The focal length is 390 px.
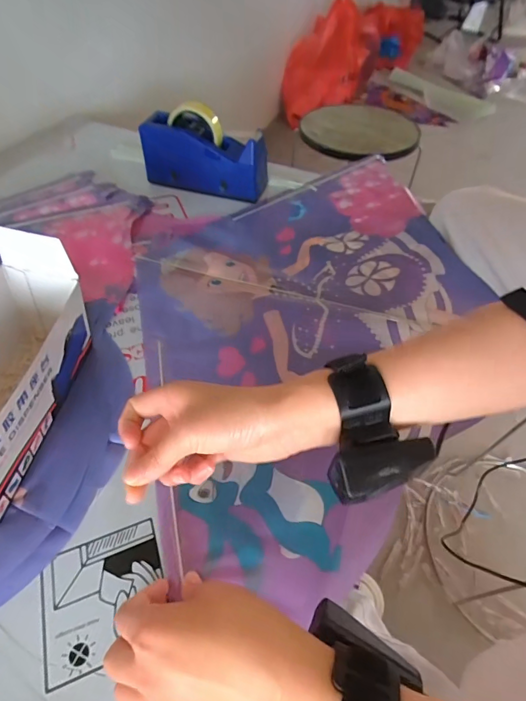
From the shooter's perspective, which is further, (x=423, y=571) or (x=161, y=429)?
(x=423, y=571)

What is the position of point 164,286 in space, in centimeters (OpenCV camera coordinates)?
(-13.3, -8.6, 52.8)

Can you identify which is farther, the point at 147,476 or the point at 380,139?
the point at 380,139

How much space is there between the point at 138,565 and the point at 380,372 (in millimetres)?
253

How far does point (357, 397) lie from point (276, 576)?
0.565 ft

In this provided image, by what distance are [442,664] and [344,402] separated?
674 millimetres

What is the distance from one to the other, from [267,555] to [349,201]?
57.8 centimetres

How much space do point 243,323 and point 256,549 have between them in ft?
0.840

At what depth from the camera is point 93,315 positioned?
1.578 feet

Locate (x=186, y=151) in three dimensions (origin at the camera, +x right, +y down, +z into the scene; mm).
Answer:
(-127, -329, 645)

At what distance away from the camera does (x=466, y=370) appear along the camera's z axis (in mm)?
266

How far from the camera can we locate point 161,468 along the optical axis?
0.263 m

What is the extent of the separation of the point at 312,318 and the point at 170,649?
13.99 inches

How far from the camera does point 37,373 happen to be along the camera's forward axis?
13.23 inches

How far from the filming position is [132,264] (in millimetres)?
554

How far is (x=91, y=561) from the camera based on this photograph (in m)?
0.326

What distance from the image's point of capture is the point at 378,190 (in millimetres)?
705

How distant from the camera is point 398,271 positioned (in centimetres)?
55.7

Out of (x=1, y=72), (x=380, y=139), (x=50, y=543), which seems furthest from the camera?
(x=380, y=139)

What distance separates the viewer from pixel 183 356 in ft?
1.499

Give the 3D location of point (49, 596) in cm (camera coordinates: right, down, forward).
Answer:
(-16.9, 19.5, 30.9)

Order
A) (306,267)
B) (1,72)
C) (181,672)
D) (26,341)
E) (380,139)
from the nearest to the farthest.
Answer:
1. (181,672)
2. (26,341)
3. (306,267)
4. (1,72)
5. (380,139)

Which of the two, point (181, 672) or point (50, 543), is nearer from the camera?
point (181, 672)
